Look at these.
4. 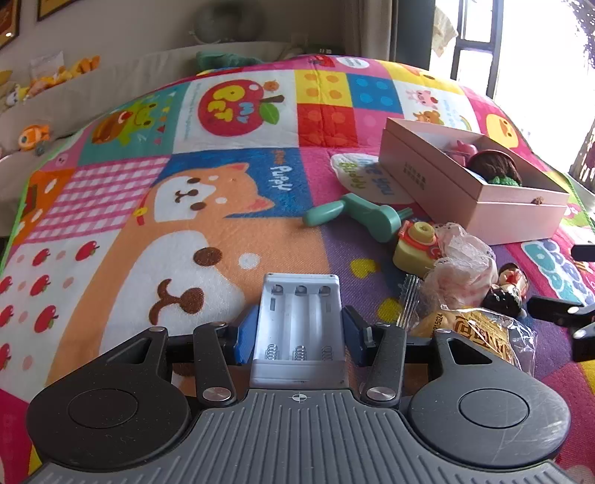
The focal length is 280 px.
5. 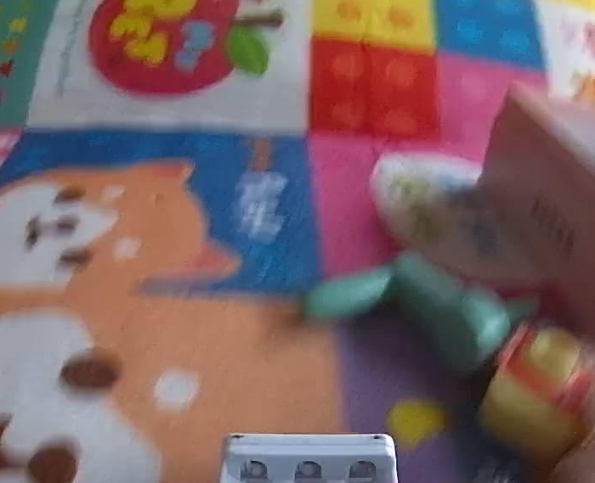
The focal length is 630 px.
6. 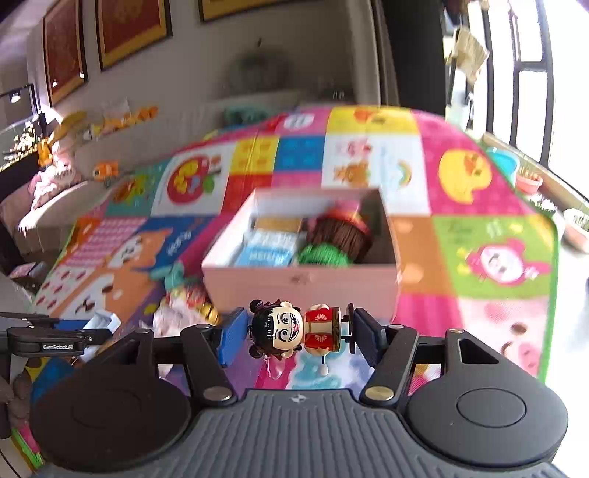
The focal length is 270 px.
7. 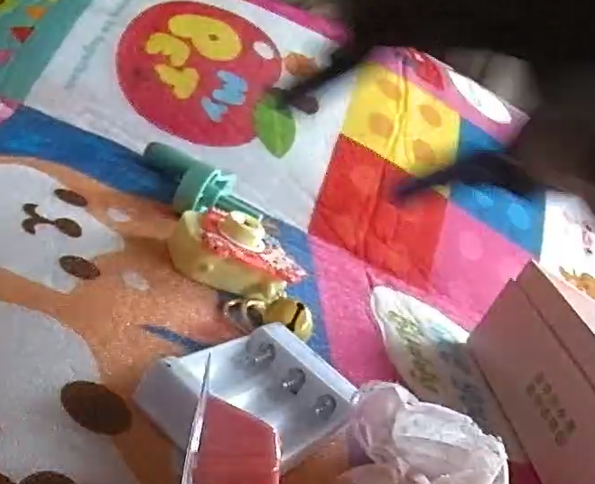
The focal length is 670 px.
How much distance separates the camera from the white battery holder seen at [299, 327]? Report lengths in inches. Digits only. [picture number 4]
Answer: 5.1
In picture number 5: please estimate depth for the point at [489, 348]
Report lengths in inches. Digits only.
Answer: 8.9
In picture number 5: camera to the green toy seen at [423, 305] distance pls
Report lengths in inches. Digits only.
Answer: 9.8
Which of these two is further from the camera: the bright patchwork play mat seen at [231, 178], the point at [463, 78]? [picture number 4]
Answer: point at [463, 78]
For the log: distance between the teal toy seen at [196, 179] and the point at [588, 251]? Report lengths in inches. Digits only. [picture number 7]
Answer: 15.3
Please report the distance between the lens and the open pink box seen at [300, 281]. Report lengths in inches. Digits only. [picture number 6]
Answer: 10.1
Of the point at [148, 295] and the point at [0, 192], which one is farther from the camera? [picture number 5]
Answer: point at [0, 192]
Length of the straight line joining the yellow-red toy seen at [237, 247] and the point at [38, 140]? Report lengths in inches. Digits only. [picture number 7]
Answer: 5.5
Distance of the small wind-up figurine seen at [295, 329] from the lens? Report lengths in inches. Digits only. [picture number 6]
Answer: 4.9
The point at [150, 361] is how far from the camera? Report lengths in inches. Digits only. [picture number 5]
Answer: 9.1
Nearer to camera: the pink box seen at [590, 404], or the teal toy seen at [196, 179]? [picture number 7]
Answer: pink box
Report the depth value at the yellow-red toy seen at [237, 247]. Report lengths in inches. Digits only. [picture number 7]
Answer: 11.9
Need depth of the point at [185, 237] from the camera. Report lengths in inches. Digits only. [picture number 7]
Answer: 11.5
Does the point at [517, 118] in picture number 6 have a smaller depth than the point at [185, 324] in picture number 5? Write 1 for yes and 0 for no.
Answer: 0
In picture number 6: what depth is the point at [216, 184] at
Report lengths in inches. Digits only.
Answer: 21.9
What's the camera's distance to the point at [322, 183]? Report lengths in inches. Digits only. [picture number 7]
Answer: 18.2
